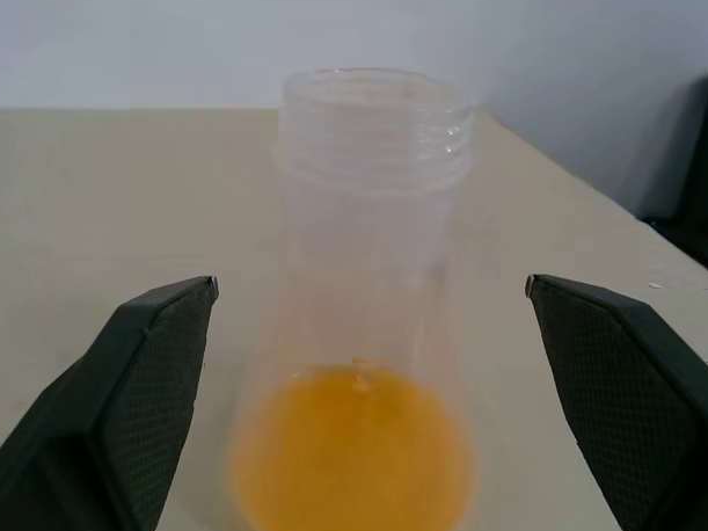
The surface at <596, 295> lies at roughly 0.08 m from the camera.
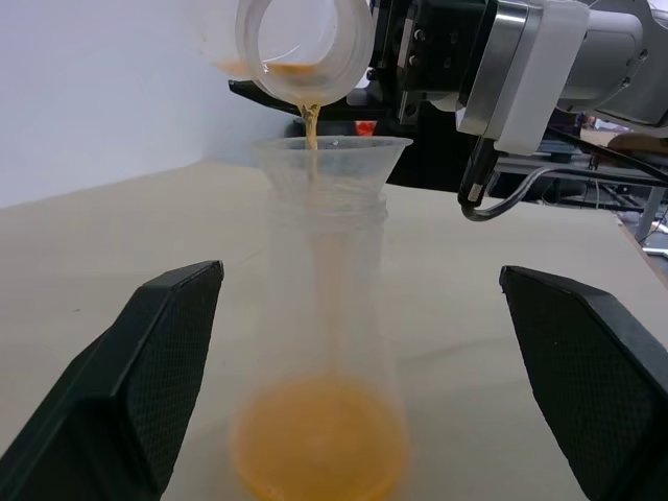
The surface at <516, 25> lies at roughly 0.14 m from the camera.
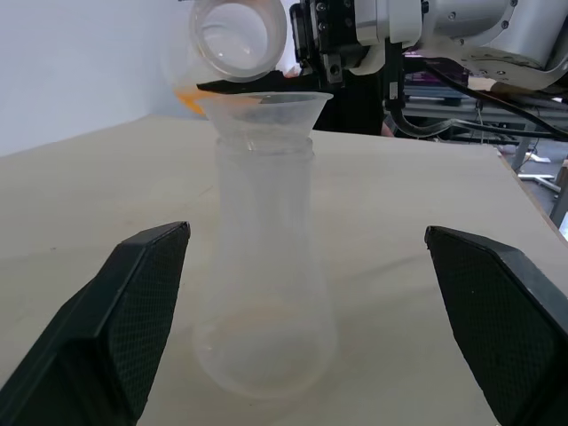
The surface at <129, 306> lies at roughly 0.06 m from the camera.
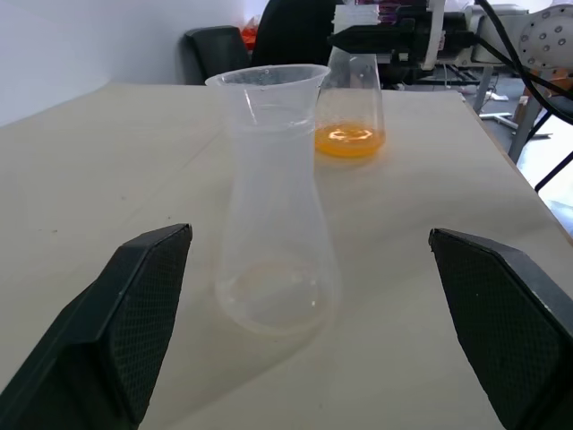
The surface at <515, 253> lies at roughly 0.07 m from the camera.
